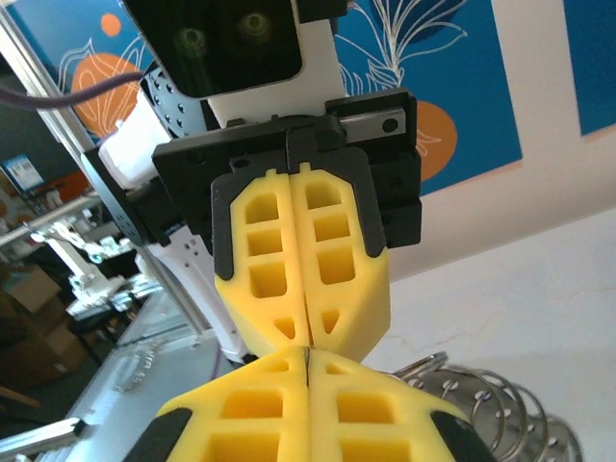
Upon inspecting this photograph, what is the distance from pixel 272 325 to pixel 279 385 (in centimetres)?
2.9

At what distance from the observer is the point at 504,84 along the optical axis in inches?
26.74

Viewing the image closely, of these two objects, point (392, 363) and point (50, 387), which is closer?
point (392, 363)

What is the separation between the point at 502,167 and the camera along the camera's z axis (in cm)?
74.3

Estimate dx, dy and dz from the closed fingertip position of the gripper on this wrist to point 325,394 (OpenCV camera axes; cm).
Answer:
(0.2, -0.4, -2.5)

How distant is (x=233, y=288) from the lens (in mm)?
106

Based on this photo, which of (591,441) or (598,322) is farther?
(598,322)

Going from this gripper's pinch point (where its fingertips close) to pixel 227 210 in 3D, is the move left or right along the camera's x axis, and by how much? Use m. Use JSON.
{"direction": "left", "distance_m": 0.026}

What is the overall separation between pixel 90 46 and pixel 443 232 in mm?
769

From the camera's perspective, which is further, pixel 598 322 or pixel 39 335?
pixel 39 335

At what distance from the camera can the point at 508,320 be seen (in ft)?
1.894

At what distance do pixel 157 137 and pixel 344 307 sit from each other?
0.867 ft

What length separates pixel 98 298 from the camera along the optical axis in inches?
50.65

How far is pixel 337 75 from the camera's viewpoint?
0.455 feet

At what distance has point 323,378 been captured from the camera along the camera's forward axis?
74 millimetres

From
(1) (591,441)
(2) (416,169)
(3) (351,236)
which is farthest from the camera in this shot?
(1) (591,441)

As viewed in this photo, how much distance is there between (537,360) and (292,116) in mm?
520

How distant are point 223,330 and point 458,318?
1.250 feet

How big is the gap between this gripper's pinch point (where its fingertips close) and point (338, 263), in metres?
0.030

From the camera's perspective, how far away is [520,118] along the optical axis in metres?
0.703

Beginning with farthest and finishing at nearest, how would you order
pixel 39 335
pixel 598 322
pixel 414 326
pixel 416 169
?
pixel 39 335 > pixel 414 326 > pixel 598 322 > pixel 416 169

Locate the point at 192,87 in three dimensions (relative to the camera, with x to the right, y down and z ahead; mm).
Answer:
(-36, -45, 118)

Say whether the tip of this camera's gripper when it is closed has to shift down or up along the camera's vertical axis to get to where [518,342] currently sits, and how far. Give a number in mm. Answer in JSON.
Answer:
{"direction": "down", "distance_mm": 125}

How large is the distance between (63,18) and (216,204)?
76.0 cm

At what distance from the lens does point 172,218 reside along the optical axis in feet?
1.509

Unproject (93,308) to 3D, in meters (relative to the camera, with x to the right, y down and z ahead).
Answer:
(-0.734, 0.268, 1.298)

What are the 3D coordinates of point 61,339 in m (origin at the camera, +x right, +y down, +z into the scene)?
(-1.717, 0.759, 2.626)
